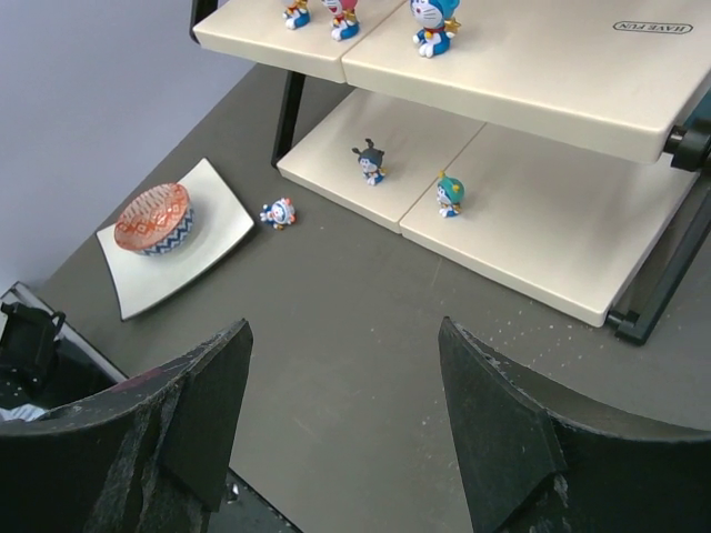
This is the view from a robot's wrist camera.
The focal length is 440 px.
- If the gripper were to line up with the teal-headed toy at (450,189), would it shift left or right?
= right
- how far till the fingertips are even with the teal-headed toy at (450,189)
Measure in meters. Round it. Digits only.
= 0.27
